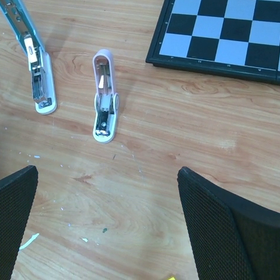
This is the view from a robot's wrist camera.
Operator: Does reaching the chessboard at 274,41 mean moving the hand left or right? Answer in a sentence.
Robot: The side of the gripper that the chessboard at 274,41 is on is the right.
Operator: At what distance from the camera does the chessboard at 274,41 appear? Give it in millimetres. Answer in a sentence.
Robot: The depth at the chessboard at 274,41 is 310 millimeters.
